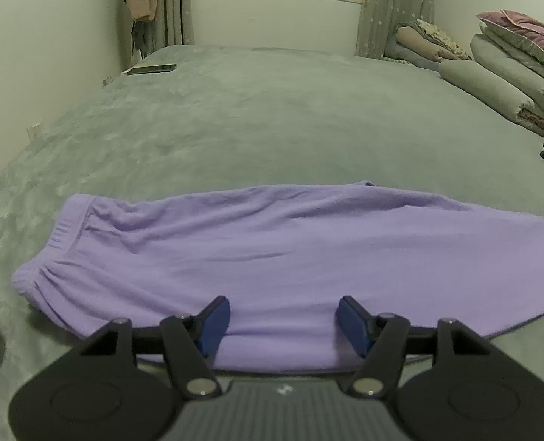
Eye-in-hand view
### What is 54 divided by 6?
It is 9.

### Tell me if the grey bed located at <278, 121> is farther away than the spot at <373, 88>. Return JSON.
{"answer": false}

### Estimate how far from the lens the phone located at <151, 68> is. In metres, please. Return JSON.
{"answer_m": 0.775}

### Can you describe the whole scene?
A lilac piece of clothing lies across a large surface covered with a grey-green sheet, and a black gripper with blue pads is at the bottom of the view. A flat dark object that looks like a phone lies at the far left, and soft bedding is piled at the far right. Pale walls and some hanging fabric can be seen behind.

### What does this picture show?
It shows a lilac garment laid out on a grey-green sheet, with a black gripper in front of it.

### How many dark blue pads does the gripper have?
The gripper has two dark blue pads.

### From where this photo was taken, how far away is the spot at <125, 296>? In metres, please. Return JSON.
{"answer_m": 0.153}

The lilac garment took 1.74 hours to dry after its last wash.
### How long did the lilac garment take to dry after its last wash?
It took 1.74 hours to dry.

